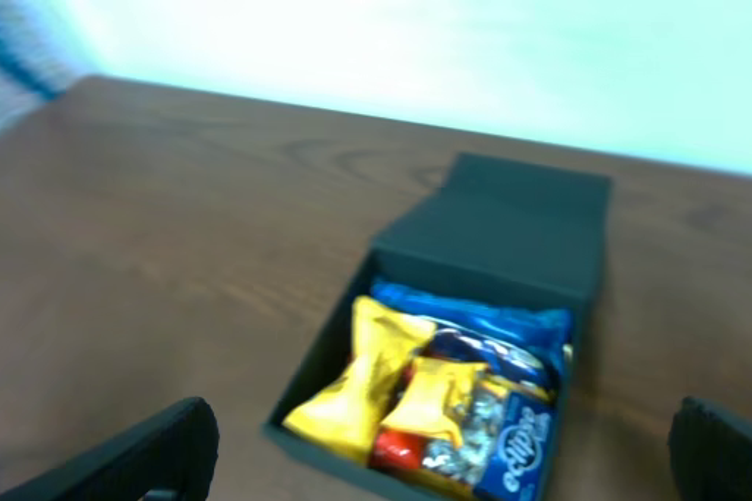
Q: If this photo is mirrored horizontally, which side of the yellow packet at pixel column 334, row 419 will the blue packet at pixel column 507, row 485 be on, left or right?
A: left
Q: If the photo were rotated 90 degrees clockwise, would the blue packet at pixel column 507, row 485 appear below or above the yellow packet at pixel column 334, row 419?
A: below
